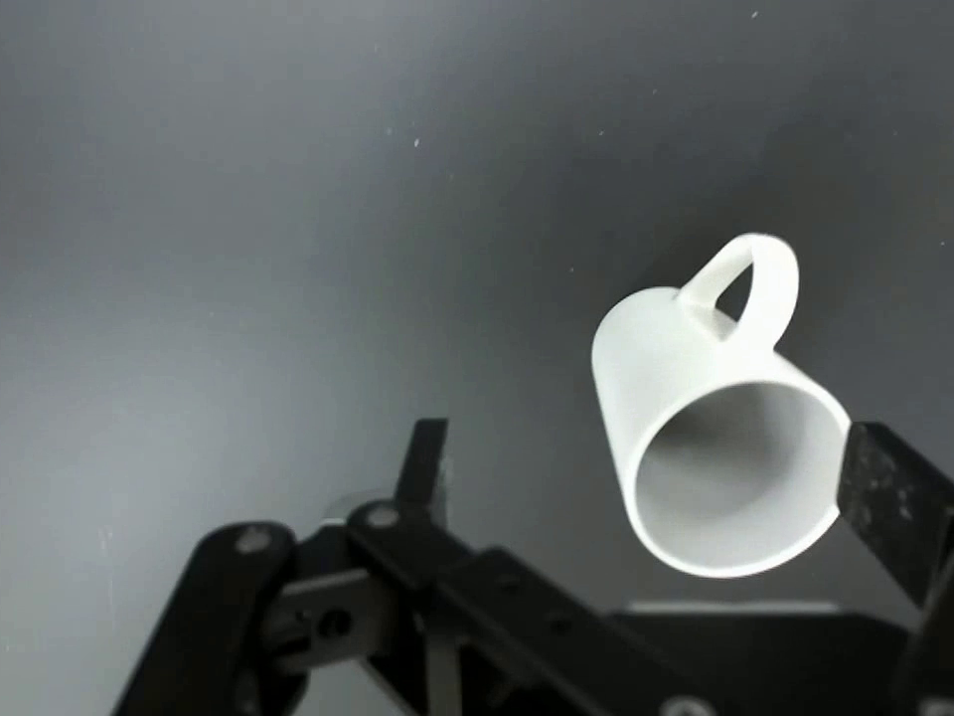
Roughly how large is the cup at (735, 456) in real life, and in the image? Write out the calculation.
Real size ~ 12.8 cm
Edges: (679, 289), (772, 567)
Size in pixels = sqrt((772 - 679)**2 + (567 - 289)**2) = 293 px
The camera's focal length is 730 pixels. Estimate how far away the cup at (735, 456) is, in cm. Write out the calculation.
Depth = focal length * real size / size in pixels = 730 * 12.8 / 293 = 31.9 cm
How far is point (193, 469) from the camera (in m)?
0.40
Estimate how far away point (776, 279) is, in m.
0.27
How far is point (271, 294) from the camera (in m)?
0.36
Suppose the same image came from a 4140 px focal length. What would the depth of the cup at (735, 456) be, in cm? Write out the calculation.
Depth = focal length * real size / size in pixels = 4140 * 12.8 / 293 = 180.9 cm
